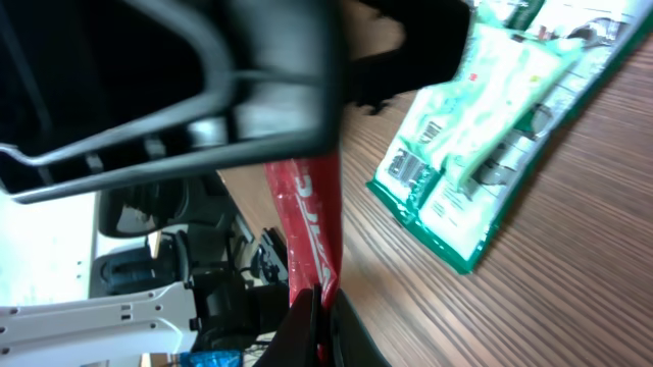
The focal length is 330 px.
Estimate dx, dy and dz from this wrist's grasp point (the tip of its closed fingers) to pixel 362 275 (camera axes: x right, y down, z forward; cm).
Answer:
(4.7, 7.4, 29.4)

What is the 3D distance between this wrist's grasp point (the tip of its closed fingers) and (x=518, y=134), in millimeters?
212

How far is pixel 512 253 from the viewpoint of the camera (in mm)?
252

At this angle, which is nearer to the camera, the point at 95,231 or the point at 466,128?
the point at 466,128

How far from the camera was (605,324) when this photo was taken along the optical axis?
0.673 feet

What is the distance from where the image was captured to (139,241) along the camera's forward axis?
8.272 feet

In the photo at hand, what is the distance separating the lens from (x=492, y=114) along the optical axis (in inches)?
9.52

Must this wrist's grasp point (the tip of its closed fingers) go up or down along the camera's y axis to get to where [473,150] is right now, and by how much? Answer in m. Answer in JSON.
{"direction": "up", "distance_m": 0.059}

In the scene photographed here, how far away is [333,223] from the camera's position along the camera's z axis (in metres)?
0.081

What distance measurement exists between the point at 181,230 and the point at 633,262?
104.13 inches

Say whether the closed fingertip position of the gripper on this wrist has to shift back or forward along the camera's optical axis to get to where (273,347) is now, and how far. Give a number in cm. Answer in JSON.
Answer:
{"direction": "back", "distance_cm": 3.3}

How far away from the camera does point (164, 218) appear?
158.9 centimetres

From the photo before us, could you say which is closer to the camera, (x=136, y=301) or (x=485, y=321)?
(x=485, y=321)

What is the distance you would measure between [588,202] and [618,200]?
0.015m

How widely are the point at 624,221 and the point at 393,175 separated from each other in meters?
0.181

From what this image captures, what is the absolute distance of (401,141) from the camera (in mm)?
306

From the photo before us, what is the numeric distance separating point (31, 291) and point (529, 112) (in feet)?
10.629

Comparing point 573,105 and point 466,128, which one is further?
point 466,128

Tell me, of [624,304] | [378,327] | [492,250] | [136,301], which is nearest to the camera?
[624,304]

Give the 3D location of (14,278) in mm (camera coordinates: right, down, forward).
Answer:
(-2164, 674, 2301)

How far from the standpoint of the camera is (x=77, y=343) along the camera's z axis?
0.288 m

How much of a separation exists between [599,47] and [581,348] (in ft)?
0.633

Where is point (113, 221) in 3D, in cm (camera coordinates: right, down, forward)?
(-88.9, 16.5, 139.3)

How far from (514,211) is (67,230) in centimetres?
295.0

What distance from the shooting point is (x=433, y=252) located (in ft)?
0.957

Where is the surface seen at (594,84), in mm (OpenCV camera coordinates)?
(174, -64, 210)

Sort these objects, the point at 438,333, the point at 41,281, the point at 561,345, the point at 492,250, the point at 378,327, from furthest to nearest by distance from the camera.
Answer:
the point at 41,281
the point at 378,327
the point at 438,333
the point at 492,250
the point at 561,345
